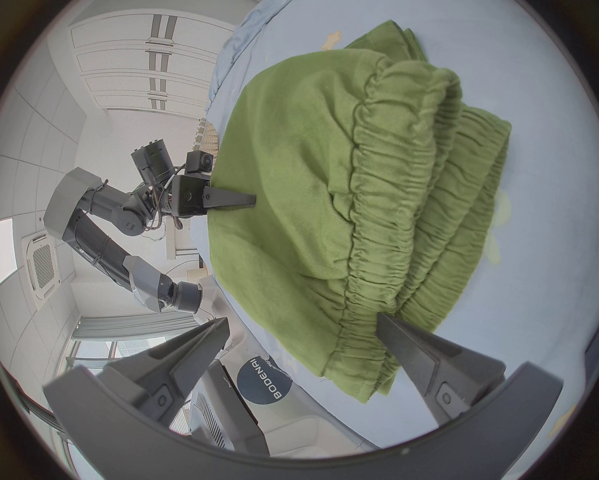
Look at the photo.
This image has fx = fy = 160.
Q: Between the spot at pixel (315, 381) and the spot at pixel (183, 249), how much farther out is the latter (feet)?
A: 9.1 feet
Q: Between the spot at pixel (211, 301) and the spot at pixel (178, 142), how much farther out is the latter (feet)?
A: 5.1 feet
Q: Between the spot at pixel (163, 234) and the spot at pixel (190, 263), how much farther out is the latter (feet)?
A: 1.6 feet
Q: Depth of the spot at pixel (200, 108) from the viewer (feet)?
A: 4.8 feet
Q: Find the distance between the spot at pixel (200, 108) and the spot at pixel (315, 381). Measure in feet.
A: 8.5 feet
